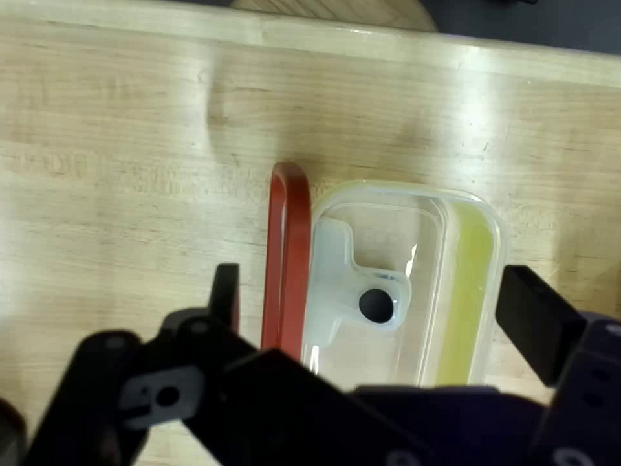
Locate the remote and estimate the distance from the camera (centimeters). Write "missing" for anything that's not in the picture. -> missing
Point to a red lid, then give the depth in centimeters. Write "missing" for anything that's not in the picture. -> 290,259, 21.0 cm
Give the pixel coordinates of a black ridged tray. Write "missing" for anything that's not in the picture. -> missing
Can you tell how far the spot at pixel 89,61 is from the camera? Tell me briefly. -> Approximately 29.7 cm.
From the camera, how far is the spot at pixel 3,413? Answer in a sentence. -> The depth is 33.9 cm.
